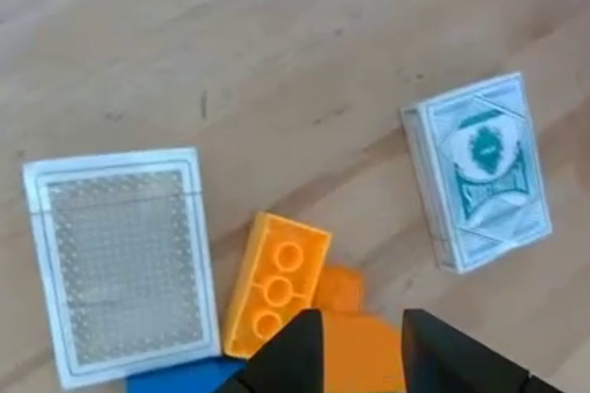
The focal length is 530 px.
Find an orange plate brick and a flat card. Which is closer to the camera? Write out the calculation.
Orange plate brick: pixel (276, 281), depth ≈ 23.5 cm
Flat card: pixel (123, 263), depth ≈ 21.1 cm
Compare the depths: 21.1 < 23.5
Closer to the camera: flat card
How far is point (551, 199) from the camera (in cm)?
31.4
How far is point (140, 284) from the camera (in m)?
0.214
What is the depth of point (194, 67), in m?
0.231
